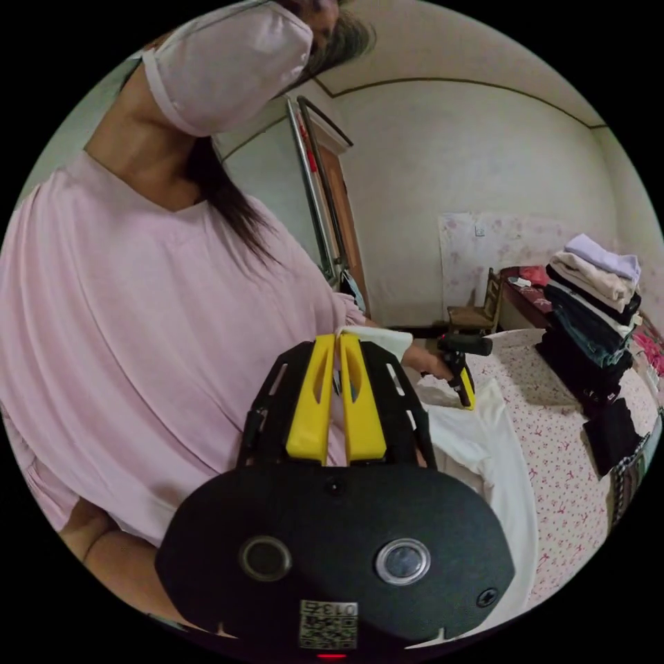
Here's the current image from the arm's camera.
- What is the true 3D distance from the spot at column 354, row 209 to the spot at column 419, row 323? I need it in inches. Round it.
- Looks like 63 inches.
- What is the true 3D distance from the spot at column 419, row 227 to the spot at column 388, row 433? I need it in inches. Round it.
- Looks like 89 inches.
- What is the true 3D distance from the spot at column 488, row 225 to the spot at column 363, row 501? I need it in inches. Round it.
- Looks like 97 inches.
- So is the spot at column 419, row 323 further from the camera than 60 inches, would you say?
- Yes.
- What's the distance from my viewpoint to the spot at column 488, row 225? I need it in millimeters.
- It's roughly 1424 millimeters from the lens.
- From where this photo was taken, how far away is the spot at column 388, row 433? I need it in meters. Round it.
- Depth: 0.06 meters.
